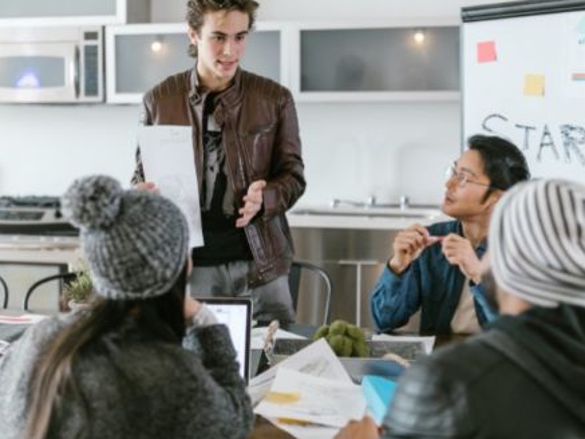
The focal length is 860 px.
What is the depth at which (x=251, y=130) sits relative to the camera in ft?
8.58

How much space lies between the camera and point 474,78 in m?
3.24

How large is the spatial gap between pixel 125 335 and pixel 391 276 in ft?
3.89

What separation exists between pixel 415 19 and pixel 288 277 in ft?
5.75

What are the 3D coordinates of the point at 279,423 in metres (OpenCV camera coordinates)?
(-0.02, 0.37, 1.57)

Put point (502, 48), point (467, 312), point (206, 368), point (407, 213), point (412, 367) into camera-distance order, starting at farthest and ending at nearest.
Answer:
point (407, 213) > point (502, 48) > point (467, 312) > point (206, 368) > point (412, 367)

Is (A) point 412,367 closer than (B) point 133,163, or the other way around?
(A) point 412,367

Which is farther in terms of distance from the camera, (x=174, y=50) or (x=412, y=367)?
(x=174, y=50)

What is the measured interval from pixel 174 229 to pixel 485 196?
3.85ft

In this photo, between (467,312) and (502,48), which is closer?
(467,312)

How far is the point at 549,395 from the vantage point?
3.49ft

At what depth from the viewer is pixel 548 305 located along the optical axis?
1144 mm

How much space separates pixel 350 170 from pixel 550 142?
1.62 m

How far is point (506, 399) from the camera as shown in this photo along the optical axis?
1.06 m

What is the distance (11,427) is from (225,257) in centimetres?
131

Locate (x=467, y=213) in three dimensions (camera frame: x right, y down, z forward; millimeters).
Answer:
(456, -16, 2264)

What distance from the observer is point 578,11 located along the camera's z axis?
294 cm

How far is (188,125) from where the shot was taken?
2.64m

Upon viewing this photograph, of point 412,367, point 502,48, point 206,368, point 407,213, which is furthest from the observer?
point 407,213

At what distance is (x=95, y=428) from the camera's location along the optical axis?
1.22 metres

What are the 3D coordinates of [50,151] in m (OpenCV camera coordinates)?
(-1.37, -0.38, 4.85)

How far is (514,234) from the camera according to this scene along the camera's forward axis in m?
1.15

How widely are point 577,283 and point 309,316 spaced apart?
2978 millimetres
